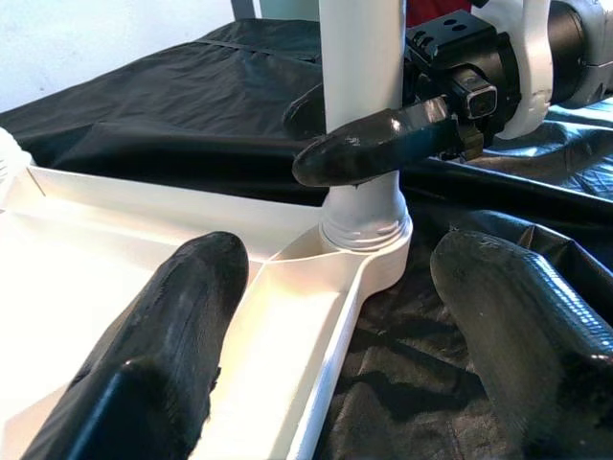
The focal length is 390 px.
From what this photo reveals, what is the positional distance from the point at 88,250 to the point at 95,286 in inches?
1.40

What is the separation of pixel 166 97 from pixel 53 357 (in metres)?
0.33

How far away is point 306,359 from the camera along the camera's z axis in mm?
196

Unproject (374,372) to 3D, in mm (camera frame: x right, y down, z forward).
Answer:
(32, 74, 201)

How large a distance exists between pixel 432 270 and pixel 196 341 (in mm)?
65

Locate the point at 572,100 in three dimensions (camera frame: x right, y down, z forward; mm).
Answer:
(127, -63, 189)

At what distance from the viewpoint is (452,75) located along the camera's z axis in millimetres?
163

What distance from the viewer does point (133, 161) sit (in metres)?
0.32

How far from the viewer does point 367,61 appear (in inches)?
6.59

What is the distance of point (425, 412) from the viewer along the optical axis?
184 mm

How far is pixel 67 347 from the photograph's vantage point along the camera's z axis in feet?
0.66

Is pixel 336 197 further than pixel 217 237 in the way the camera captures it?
Yes

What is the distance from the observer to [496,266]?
0.246 ft

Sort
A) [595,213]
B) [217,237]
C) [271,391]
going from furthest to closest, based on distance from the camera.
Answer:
[595,213], [271,391], [217,237]

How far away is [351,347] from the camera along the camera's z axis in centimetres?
21.3

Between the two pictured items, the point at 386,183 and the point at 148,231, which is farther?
the point at 148,231

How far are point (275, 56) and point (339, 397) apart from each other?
1.501ft

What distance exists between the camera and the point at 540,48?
15.6cm

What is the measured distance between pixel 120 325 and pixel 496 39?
17.4 centimetres

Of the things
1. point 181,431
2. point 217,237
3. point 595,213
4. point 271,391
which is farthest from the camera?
point 595,213

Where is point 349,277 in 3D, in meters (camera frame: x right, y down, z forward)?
(0.021, 0.027, 0.219)

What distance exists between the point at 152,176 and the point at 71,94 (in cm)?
26.7

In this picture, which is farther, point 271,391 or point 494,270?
point 271,391
